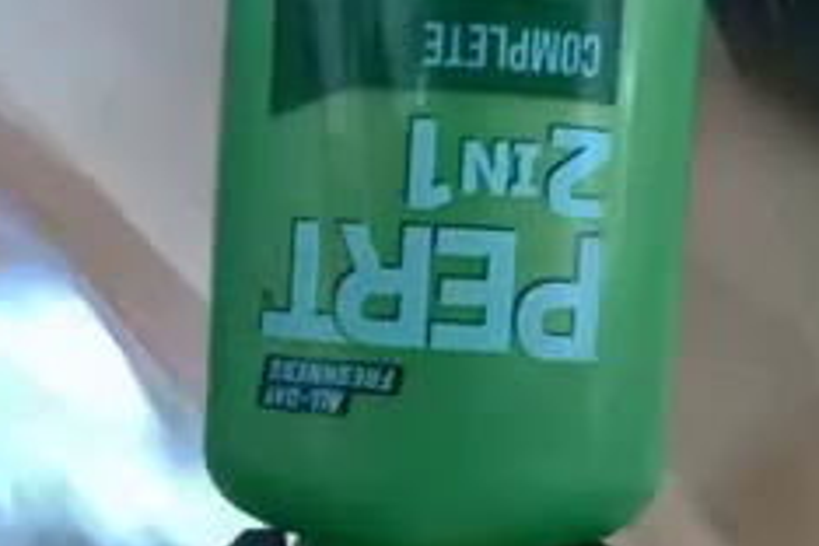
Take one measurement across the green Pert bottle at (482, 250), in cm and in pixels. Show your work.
Real span ≈ 3.6 cm
Opposite edges: (219, 236), (677, 261)
Span in pixels = √((677 - 219)² + (261 - 236)²) = 459 px
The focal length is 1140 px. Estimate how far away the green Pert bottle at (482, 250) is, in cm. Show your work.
Depth = focal length × real span / span in pixels = 1140 × 3.6 / 459 = 8.9 cm
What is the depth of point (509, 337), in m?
0.085
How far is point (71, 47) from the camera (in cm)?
32.8
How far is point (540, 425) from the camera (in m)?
0.086
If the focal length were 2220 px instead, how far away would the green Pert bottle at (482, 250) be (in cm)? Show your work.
Depth = focal length × real span / span in pixels = 2220 × 3.6 / 459 = 17.4 cm
